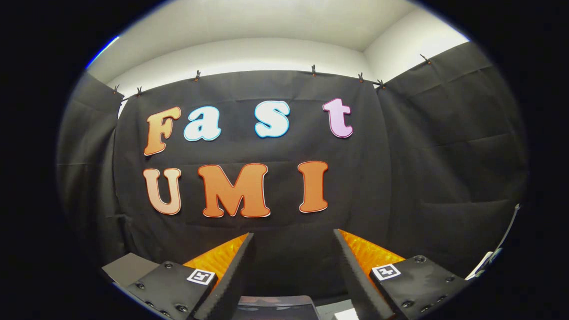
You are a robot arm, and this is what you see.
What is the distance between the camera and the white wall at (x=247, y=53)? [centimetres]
Around 101.1cm.
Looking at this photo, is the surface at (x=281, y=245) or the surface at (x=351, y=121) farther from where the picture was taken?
The surface at (x=351, y=121).
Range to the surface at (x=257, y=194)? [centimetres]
Around 82.2cm.
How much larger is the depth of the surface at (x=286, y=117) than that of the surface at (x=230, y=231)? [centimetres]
Around 13.5cm.
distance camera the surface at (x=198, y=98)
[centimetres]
Around 87.2cm.
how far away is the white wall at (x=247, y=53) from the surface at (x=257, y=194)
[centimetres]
Around 125.2cm.
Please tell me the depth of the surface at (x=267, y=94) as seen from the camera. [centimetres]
Around 92.4cm.
